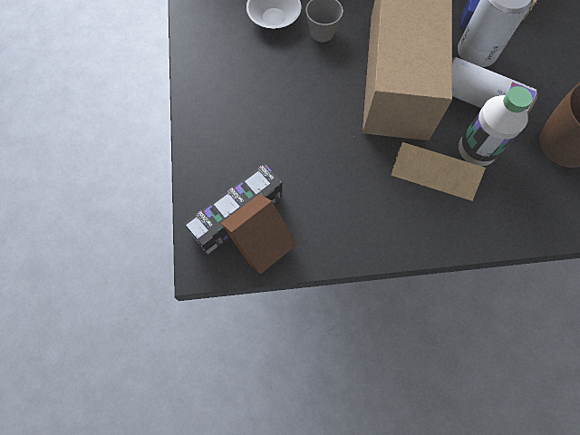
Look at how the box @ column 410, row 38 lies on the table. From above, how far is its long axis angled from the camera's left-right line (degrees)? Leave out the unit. 83
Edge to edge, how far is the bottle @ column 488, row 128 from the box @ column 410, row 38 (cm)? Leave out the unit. 4.5
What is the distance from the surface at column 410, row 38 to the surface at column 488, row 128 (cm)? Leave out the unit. 16.2
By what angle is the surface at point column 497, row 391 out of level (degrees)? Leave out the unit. 0
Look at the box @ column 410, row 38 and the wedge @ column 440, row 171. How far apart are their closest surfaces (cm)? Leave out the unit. 2.4
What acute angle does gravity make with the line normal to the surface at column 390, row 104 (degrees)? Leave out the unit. 90
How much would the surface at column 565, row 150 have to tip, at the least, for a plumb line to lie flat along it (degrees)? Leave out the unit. 7
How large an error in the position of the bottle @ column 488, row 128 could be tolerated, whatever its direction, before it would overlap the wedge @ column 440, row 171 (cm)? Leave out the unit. 1.6
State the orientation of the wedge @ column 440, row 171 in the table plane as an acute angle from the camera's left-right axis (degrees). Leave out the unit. 20
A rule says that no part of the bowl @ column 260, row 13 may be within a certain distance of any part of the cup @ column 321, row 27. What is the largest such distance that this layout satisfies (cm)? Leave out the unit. 1.6
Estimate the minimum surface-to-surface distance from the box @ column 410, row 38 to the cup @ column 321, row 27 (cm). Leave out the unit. 5.0
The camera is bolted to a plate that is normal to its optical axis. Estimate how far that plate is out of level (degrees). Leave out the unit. 20
